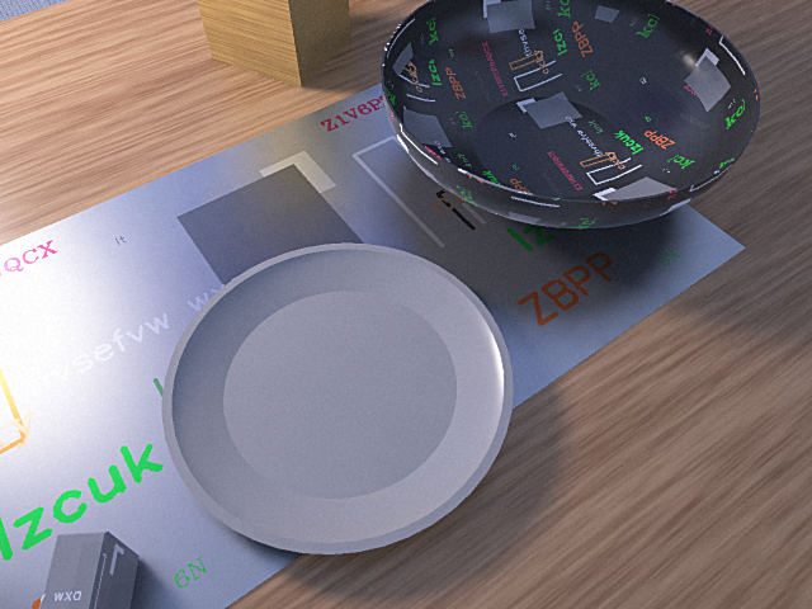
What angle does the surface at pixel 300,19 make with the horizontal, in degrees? about 90°
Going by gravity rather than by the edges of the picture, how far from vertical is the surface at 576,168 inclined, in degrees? about 90°
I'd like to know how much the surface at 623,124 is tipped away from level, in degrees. about 21°
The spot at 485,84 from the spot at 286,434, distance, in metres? about 0.267 m
